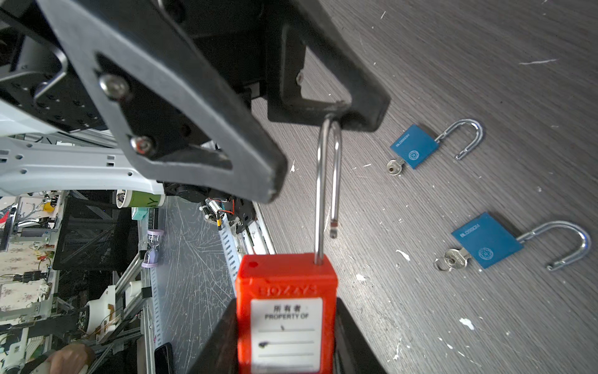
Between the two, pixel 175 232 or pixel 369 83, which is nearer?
pixel 369 83

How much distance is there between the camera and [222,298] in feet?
1.411

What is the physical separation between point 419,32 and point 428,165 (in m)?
0.163

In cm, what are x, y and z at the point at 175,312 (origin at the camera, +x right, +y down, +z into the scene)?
(-28.4, 29.6, 54.0)

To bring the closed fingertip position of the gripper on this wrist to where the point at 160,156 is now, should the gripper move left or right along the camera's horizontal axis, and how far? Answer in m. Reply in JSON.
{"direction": "left", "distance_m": 0.051}

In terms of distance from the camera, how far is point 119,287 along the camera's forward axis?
762 millimetres

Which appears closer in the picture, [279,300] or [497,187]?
[279,300]

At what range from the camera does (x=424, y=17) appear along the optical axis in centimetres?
26.6

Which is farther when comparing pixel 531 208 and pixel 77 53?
pixel 531 208

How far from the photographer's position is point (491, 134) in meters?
0.211

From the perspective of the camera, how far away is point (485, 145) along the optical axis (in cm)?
21.3

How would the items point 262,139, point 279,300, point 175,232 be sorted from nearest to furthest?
point 262,139 < point 279,300 < point 175,232

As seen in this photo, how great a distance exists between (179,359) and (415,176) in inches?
24.33

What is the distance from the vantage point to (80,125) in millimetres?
190

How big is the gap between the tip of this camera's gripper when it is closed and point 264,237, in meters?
0.296

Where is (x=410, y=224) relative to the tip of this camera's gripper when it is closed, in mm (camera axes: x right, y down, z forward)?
(148, -12, 150)

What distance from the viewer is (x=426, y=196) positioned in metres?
0.238

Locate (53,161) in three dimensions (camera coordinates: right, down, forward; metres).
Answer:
(-0.310, -0.036, 0.280)

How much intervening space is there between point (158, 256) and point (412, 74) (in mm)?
744

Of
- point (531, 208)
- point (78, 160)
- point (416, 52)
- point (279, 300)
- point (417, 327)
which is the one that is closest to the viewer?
point (279, 300)

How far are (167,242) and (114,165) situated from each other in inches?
14.48

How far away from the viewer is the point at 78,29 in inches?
2.21

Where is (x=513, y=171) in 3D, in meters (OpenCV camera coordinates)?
(0.216, -0.016, 0.198)

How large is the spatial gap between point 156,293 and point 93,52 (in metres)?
0.727

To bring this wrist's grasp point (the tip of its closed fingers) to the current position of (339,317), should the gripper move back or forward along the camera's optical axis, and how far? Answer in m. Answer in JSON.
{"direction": "back", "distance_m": 0.017}

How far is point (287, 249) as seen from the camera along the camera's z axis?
1.151 ft

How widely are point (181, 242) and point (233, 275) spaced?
233 mm
